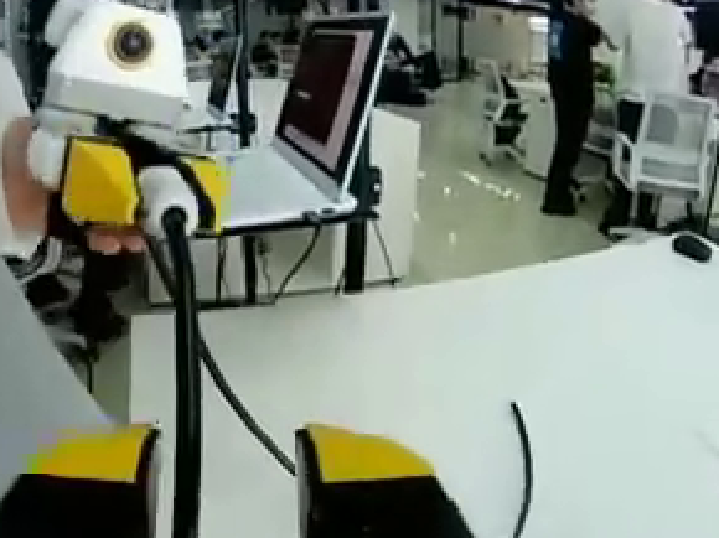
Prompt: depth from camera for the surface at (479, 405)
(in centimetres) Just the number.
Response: 54.8

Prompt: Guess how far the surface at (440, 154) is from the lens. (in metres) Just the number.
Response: 4.861

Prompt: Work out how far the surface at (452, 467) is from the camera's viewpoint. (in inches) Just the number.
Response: 18.3

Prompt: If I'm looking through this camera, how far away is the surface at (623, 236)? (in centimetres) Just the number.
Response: 288.7

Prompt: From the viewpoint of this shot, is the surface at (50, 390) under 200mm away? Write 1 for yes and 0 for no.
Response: 0

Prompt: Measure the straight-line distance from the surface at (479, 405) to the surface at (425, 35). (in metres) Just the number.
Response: 5.548

